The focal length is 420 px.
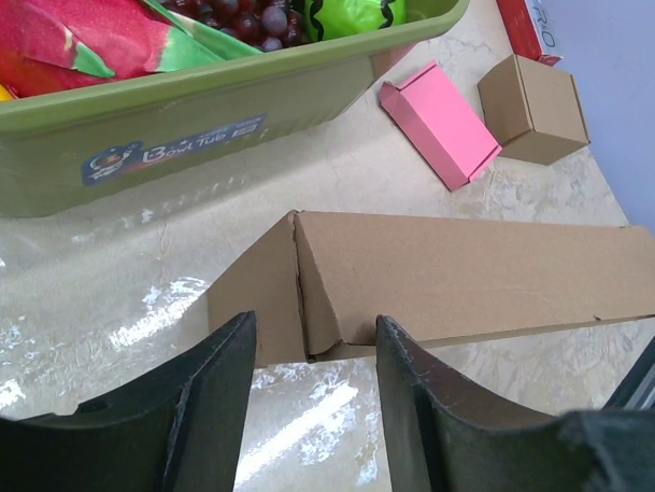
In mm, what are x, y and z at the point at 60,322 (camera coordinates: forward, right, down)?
(278, -176, 51)

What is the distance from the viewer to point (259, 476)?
0.303m

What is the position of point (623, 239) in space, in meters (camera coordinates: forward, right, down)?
(0.259, 0.187, -0.004)

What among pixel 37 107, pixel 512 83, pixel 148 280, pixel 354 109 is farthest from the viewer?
pixel 512 83

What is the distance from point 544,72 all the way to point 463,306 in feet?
1.511

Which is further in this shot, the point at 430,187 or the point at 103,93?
the point at 430,187

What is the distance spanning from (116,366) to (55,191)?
4.85 inches

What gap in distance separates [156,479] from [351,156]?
0.381 meters

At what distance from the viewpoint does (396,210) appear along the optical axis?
1.400 feet

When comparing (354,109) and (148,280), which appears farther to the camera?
(354,109)

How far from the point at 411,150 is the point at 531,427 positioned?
1.454 ft

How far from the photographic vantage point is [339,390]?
348mm

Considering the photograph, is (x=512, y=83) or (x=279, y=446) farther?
(x=512, y=83)

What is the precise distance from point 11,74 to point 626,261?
370 mm

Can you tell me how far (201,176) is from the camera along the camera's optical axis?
0.347m

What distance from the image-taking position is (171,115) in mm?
215

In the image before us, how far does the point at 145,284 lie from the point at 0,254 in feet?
0.293

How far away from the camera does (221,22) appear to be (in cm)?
30.1

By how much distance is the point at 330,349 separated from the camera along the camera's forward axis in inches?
6.01

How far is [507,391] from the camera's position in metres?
0.426

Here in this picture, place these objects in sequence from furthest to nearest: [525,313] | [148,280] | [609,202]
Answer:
[609,202] > [148,280] > [525,313]

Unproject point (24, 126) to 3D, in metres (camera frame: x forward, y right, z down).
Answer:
(0.152, -0.109, -0.043)

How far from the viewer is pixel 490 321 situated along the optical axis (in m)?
0.180
